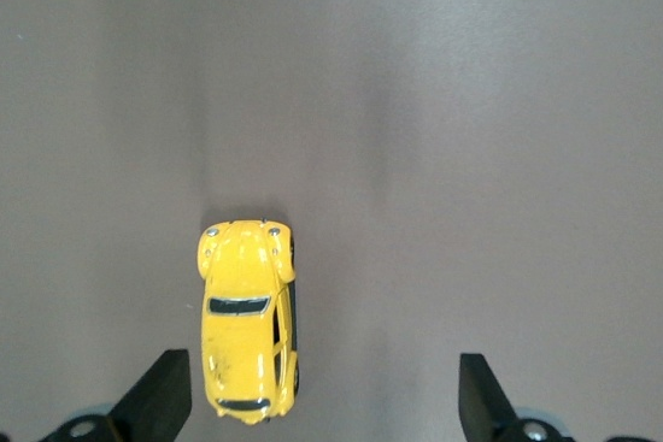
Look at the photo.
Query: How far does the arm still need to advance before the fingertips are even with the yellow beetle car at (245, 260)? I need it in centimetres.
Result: Around 6.2 cm forward.
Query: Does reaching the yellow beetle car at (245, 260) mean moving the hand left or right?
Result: Left.
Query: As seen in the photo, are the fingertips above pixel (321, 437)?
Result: Yes.
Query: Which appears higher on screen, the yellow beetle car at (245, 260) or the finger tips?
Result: In the image, the yellow beetle car at (245, 260) appears higher than the finger tips.
